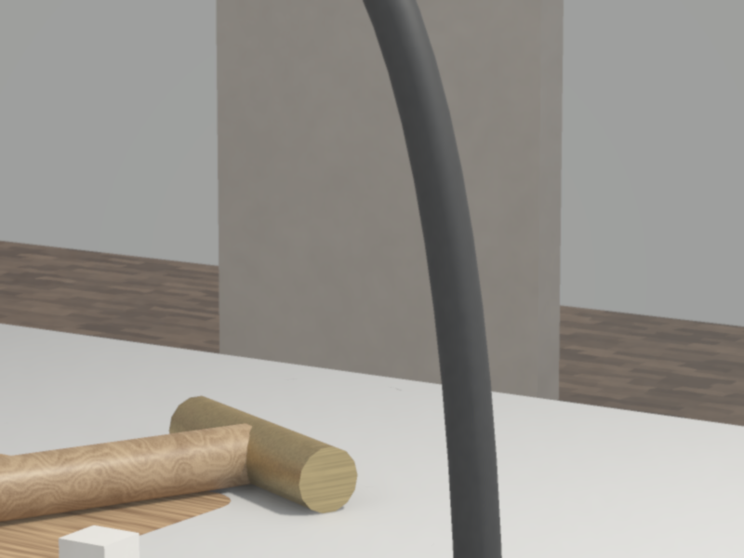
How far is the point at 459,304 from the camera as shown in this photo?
0.701 m

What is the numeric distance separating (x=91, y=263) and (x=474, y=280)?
5883 mm

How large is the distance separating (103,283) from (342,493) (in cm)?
525.9

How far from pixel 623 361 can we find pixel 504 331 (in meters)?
1.882

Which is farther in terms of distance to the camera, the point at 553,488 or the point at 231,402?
the point at 231,402

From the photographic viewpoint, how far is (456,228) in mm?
700

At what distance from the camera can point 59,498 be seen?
1028 millimetres

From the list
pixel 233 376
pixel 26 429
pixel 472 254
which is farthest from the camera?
pixel 233 376

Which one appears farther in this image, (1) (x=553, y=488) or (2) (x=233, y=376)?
(2) (x=233, y=376)

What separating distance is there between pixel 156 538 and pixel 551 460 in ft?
0.659

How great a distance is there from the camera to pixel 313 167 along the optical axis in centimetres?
364.9

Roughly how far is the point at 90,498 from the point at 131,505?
24 millimetres

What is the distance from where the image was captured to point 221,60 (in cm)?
371.1

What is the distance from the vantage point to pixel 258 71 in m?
3.679

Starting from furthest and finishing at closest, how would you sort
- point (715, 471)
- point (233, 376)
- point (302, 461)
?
point (233, 376)
point (715, 471)
point (302, 461)

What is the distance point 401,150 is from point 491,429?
9.398ft

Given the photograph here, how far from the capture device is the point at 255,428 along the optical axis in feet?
3.536

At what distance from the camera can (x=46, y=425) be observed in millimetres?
1195

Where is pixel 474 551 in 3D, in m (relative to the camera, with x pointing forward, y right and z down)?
(0.709, 0.028, 0.073)

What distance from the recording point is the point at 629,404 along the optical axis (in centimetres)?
497.2

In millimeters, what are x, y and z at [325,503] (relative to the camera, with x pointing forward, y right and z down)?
(1043, -18, 89)

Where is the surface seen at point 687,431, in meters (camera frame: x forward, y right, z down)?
(1.182, 0.141, 0.068)

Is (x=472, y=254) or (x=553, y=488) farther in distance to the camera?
(x=553, y=488)
